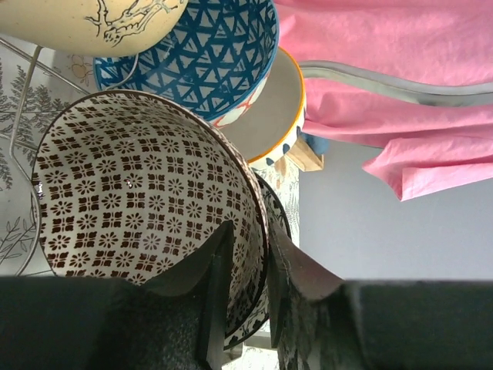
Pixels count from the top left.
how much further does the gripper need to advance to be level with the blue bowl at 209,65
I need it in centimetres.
13.5 cm.
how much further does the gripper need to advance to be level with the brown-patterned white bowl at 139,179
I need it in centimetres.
3.5 cm.
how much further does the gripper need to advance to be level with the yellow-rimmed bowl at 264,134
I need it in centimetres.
8.9 cm.
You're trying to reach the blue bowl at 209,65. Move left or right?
Left.
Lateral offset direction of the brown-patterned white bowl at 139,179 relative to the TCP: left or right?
Left.
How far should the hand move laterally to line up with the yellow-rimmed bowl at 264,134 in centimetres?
1.2 cm to the right.
